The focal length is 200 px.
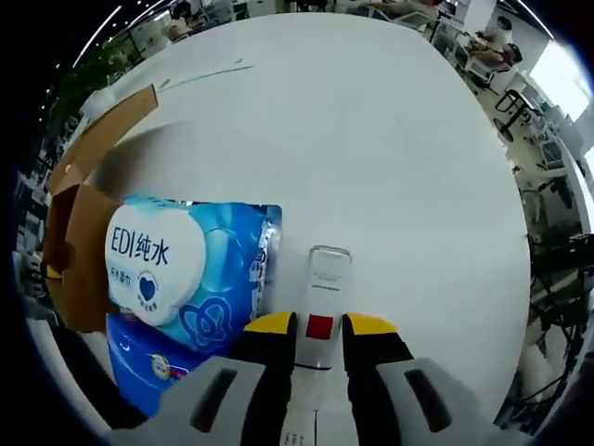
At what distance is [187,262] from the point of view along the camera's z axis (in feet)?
0.28

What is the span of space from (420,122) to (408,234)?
0.16 m

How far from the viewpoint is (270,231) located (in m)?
0.13

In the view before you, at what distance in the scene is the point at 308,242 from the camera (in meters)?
0.15

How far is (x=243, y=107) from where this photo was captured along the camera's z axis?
0.677 ft

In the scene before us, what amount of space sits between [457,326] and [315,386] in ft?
0.46

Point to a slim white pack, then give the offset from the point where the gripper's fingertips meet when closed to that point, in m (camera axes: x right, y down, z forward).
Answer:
[327, 274], offset (-0.002, -0.027, -0.012)

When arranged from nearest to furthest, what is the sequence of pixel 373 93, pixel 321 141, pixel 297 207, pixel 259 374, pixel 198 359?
pixel 259 374
pixel 198 359
pixel 297 207
pixel 321 141
pixel 373 93

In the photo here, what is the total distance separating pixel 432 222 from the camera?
0.16 m

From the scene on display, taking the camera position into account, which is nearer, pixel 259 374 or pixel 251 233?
pixel 259 374

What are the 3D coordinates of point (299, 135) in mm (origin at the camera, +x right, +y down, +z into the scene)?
(-13, -95, 187)

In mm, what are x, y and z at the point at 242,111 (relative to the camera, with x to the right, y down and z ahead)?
(-87, -144, 203)

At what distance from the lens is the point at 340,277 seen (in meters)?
0.12

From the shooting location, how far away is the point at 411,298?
0.459 ft

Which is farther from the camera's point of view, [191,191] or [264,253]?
[191,191]

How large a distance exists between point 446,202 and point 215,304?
21.4cm

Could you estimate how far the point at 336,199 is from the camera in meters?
0.17

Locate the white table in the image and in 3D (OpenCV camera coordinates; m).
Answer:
(390,139), at (0.085, -0.094, 0.186)

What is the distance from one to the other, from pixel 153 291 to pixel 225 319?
4.6 cm
